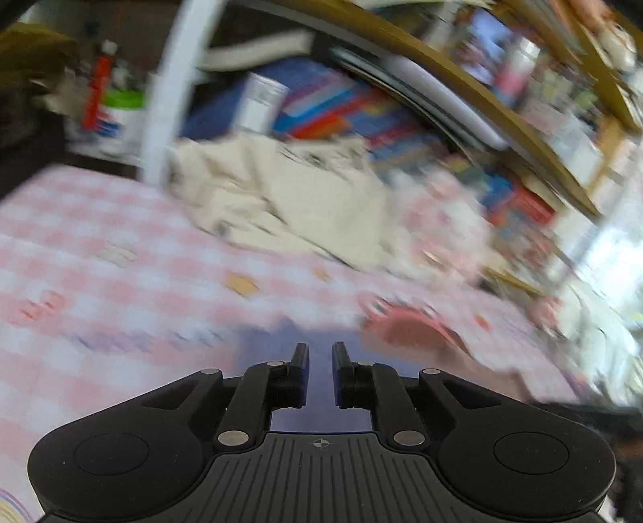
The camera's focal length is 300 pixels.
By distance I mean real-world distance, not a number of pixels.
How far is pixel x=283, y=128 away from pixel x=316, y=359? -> approximately 0.347 meters
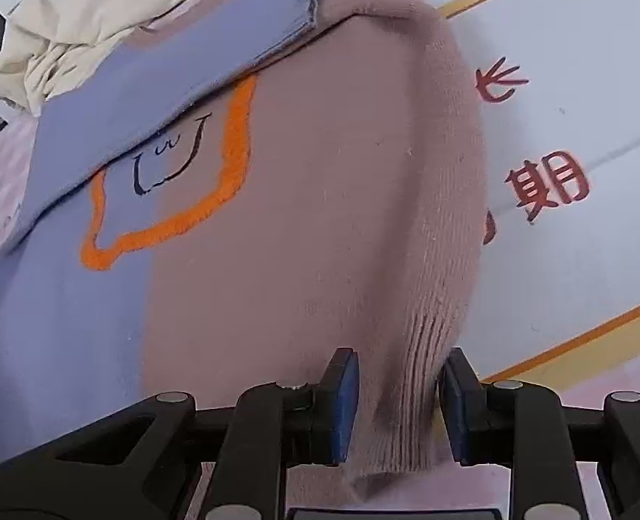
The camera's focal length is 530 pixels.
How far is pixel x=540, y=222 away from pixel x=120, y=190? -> approximately 0.267 meters
